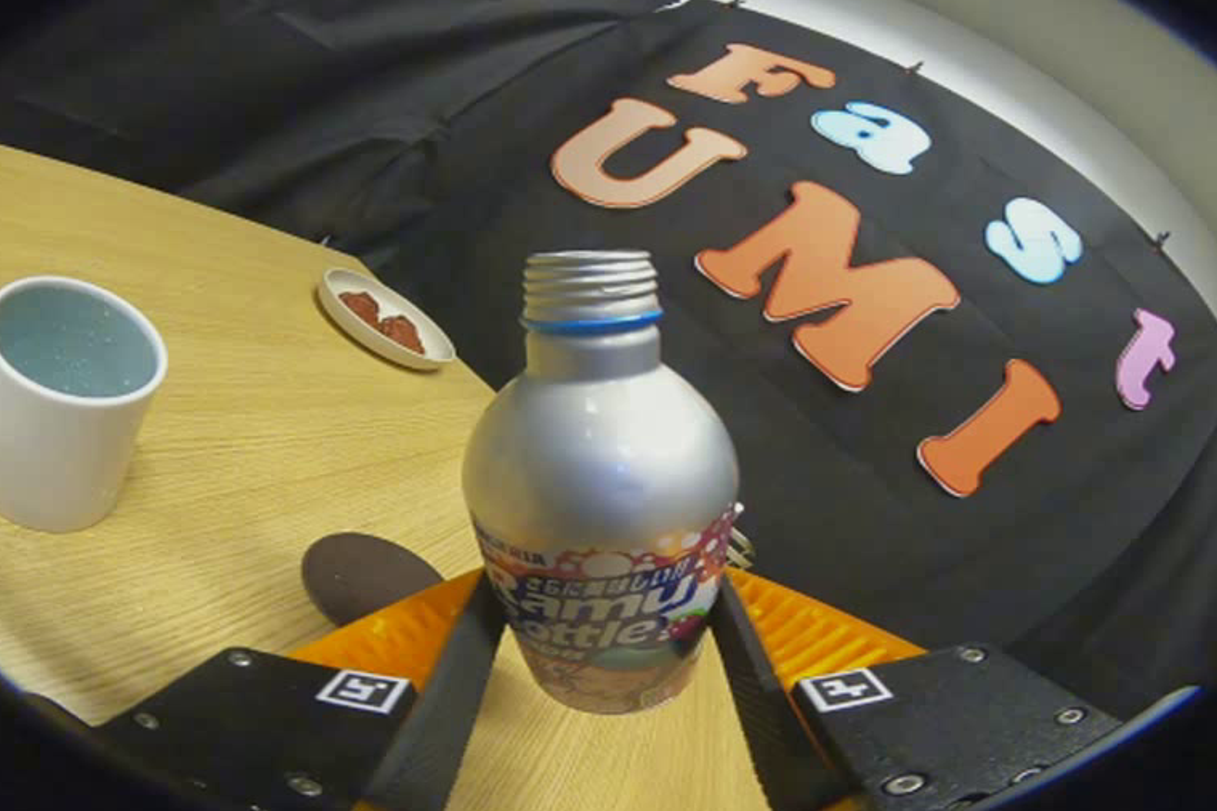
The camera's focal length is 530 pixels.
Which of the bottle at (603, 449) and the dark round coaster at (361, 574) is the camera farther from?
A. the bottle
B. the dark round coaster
B
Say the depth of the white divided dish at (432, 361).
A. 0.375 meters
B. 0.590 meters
B
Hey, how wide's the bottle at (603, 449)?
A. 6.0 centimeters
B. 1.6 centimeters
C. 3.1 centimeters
A
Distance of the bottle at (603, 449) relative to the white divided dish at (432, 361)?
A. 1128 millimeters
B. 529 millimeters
B
